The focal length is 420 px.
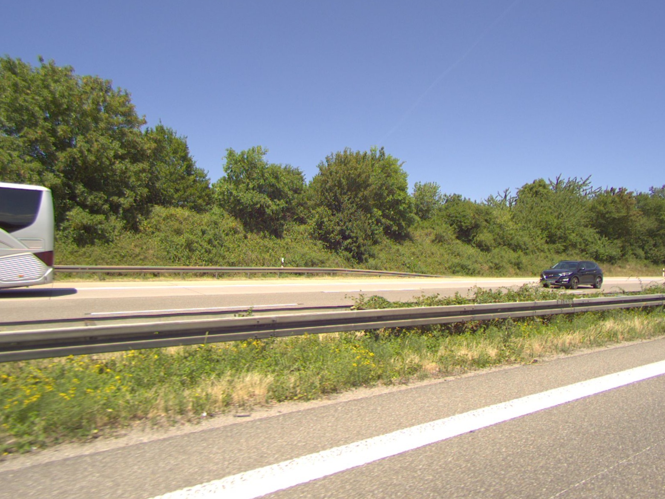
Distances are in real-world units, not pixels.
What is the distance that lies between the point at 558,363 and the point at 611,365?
2.29 feet

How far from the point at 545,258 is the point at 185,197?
39.9 m

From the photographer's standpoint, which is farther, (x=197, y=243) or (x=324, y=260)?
(x=324, y=260)

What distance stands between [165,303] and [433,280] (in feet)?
59.5

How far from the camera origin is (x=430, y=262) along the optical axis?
125 feet

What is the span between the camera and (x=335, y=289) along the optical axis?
725 inches

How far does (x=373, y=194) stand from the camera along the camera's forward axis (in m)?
38.8

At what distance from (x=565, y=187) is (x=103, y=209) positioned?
6197cm

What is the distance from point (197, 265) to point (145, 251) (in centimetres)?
465

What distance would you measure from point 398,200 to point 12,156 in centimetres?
2925

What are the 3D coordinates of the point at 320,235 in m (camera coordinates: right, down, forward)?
(-0.97, -1.06, 33.85)

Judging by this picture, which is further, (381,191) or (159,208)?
(381,191)

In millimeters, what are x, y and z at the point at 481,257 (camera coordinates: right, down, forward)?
(14785, 745, 42636)

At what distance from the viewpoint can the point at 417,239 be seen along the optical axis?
40777mm

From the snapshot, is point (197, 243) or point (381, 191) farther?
point (381, 191)

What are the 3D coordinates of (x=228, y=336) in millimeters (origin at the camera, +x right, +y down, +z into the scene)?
(-1296, 1042, 5143)

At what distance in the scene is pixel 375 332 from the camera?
22.5ft

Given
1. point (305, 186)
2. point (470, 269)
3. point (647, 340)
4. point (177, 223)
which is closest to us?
point (647, 340)

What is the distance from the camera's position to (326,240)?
33620mm

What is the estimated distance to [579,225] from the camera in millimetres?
56328

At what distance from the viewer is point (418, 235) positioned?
4120 cm

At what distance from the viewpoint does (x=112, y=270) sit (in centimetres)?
1435

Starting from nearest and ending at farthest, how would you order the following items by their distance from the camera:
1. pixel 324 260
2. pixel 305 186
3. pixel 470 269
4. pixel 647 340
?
pixel 647 340 → pixel 324 260 → pixel 305 186 → pixel 470 269
